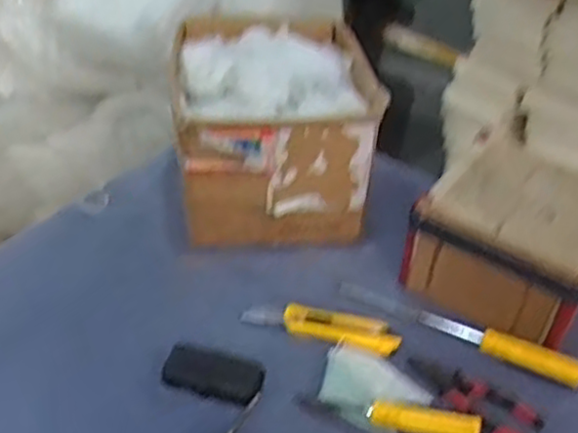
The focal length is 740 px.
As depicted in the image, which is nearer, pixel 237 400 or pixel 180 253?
pixel 237 400

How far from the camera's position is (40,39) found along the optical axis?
1472mm

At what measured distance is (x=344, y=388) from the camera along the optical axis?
2.687 feet

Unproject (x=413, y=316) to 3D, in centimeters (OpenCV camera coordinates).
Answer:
(15.4, 12.4, 90.6)

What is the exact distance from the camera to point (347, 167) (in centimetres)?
93.7

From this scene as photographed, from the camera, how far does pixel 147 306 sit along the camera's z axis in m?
0.90

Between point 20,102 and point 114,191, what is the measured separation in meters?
0.63

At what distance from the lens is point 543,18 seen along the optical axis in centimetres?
194.9

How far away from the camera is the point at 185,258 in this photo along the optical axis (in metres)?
0.97

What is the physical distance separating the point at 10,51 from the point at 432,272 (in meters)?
1.04

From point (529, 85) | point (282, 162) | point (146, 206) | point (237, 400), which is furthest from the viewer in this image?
point (529, 85)

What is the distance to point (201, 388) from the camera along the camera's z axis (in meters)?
0.82

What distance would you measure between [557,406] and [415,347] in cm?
17.2

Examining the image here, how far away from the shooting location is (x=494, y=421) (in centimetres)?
81.0

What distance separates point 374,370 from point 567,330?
23.1cm

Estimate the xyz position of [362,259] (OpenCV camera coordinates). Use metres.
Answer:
(0.099, 0.058, 0.987)

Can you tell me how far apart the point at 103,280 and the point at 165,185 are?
257mm

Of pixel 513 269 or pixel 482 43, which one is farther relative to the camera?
pixel 482 43

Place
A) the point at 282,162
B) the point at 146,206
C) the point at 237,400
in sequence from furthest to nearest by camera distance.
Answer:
1. the point at 146,206
2. the point at 282,162
3. the point at 237,400

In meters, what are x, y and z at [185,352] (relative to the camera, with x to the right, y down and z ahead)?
(-0.118, 0.154, 0.837)

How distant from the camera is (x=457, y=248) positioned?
87.1cm

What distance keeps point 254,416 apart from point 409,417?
0.17 meters
